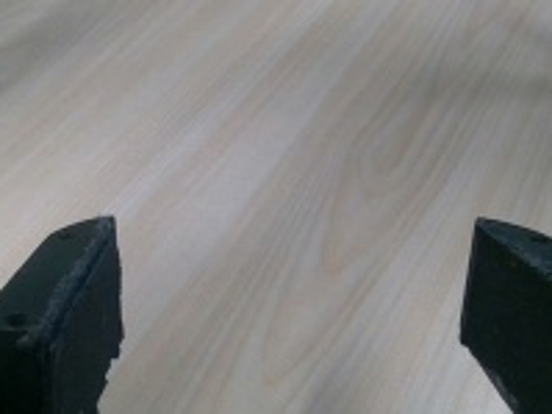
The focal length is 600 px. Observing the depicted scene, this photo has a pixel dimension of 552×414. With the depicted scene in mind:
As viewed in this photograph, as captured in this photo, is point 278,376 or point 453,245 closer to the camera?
point 278,376

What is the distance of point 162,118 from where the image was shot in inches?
9.34

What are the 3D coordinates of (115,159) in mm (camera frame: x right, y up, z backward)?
(-60, 17, -221)

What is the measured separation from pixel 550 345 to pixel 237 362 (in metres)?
0.106

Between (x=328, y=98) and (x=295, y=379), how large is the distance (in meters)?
0.125

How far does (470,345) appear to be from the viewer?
0.366 feet

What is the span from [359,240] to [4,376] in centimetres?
15.0

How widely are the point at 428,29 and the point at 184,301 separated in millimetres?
185

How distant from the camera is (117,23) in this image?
0.907 feet

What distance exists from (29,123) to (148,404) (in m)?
0.126

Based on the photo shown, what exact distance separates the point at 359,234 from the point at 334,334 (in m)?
0.040

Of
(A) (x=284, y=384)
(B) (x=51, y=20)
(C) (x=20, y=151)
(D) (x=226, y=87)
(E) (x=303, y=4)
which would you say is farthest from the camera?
(E) (x=303, y=4)

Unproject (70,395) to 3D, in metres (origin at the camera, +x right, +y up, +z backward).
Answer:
(-0.026, -0.024, -0.074)

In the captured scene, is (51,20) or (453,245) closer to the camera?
(453,245)

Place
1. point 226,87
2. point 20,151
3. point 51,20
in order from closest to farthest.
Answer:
point 20,151
point 226,87
point 51,20

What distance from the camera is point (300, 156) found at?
0.753 feet

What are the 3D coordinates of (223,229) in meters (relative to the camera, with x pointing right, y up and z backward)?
(-0.018, -0.008, -0.204)

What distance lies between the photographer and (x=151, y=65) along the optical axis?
0.258m

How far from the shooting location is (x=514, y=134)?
0.246 metres

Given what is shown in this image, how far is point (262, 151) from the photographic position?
9.03 inches

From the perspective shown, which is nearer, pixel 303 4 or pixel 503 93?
pixel 503 93

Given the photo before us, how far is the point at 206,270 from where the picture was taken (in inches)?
7.59

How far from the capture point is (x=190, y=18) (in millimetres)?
283
